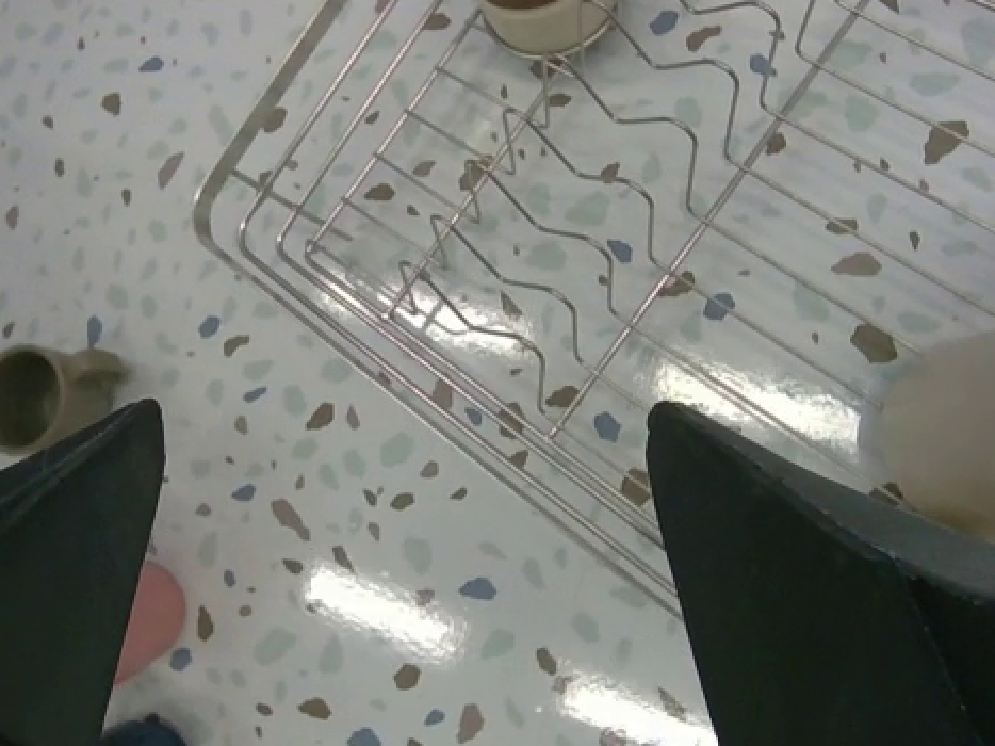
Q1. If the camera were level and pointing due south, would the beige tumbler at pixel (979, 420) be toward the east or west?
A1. west

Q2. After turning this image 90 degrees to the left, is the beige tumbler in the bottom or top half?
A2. top

